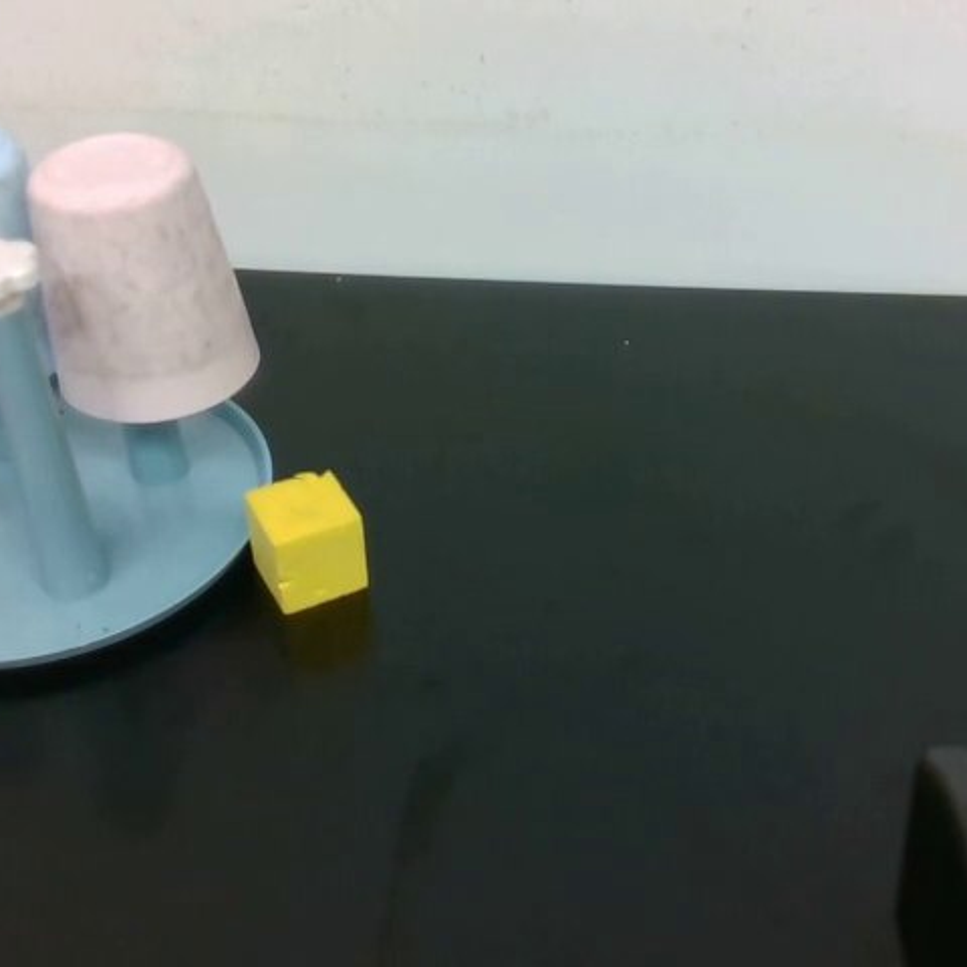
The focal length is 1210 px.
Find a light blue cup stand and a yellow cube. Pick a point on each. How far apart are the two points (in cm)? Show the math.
Light blue cup stand: pixel (39, 528), depth ≈ 37.7 cm
Yellow cube: pixel (307, 528), depth ≈ 38.2 cm
Offset in the image plane ≈ 8.1 cm
Depth offset = 38.2 - 37.7 = 0.5 cm
Distance = √(offset in the image plane² + depth offset²) = √(8.1² + 0.5²) = 8.1 cm
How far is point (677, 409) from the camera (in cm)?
47.9
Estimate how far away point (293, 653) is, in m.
0.38
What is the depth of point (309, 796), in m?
0.34
